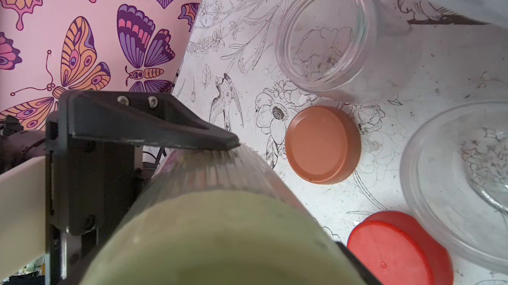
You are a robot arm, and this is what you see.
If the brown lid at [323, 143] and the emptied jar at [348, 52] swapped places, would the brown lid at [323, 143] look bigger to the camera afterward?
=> Yes
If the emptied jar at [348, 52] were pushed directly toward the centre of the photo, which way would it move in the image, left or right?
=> Left
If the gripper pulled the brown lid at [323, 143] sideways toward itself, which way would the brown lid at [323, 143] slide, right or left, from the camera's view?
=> Left
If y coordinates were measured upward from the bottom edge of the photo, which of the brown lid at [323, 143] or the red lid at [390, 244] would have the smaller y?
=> The red lid
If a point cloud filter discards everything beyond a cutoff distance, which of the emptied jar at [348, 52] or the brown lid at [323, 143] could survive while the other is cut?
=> The emptied jar
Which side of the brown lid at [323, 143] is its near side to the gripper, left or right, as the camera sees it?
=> Left
